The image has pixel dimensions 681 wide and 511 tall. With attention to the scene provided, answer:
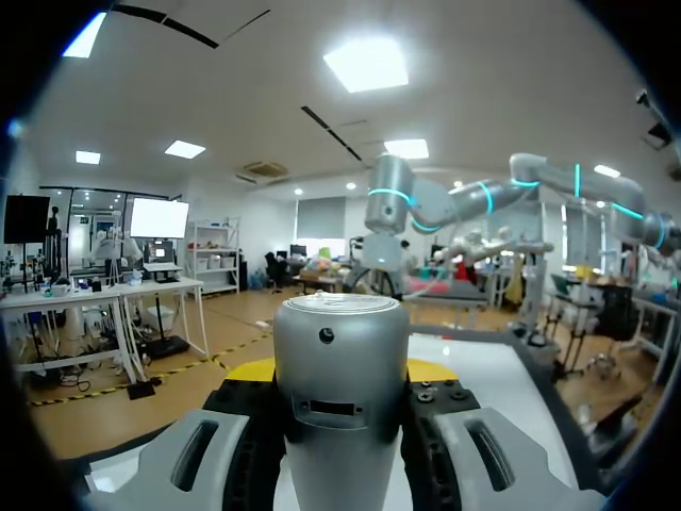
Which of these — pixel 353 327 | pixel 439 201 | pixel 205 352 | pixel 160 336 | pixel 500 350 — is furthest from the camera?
pixel 160 336

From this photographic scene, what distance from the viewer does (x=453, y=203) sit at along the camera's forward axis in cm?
46.8

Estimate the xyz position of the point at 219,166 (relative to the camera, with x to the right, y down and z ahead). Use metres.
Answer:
(-2.439, -1.874, 3.593)

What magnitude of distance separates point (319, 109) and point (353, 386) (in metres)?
2.735

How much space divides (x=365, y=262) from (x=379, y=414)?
1.359 feet

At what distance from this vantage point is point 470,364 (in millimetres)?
495

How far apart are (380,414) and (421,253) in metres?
5.286

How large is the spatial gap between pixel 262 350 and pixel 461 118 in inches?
134.90

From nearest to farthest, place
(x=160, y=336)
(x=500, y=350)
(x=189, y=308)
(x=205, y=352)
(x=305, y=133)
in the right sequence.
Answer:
(x=500, y=350) → (x=205, y=352) → (x=160, y=336) → (x=305, y=133) → (x=189, y=308)

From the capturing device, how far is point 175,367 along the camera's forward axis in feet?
4.610

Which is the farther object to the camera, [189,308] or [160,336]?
[189,308]

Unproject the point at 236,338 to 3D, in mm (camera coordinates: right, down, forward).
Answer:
(-1275, 877, 2325)

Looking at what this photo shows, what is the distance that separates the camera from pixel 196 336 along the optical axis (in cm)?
212.5

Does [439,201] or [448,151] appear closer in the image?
[439,201]

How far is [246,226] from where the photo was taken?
5189mm

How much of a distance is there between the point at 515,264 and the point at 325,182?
13.797 ft

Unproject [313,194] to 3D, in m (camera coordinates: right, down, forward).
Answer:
(-0.816, -1.745, 5.491)

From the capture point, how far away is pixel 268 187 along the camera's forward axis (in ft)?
16.162

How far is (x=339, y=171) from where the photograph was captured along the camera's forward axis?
4.187 meters

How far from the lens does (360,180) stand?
4431 mm

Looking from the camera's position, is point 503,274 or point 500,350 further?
point 503,274

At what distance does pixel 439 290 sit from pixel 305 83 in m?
2.257

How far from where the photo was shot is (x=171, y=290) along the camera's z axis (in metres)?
1.382
